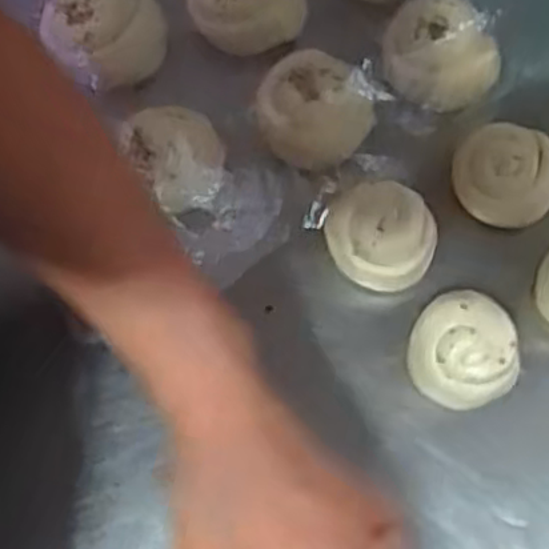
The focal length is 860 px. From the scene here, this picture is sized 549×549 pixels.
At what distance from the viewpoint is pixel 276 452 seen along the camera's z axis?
36.9cm

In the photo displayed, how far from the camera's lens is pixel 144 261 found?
367 millimetres

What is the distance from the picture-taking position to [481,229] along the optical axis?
0.54m

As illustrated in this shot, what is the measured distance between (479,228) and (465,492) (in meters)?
0.16

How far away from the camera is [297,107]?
1.681 feet

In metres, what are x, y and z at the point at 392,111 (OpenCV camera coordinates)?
(0.074, -0.102, 0.526)

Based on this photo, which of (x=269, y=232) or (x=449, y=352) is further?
(x=269, y=232)

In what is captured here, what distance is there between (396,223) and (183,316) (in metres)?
0.17

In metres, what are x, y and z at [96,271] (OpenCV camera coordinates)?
(-0.075, -0.002, 0.368)

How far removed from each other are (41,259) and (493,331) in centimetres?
24.1

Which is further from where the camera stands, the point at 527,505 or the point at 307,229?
the point at 307,229

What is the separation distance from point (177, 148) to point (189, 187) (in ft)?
0.08

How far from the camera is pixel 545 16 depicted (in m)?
0.63

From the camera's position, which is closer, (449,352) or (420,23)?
(449,352)

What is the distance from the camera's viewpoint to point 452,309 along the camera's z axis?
0.47m

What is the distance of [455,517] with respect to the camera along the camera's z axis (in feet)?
1.61

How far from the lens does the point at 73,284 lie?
1.226 ft

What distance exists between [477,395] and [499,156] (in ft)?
0.46

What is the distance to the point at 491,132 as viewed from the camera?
0.50 metres

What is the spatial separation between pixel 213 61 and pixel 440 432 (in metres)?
0.28

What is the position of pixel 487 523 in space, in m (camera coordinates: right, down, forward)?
(0.121, 0.141, 0.489)
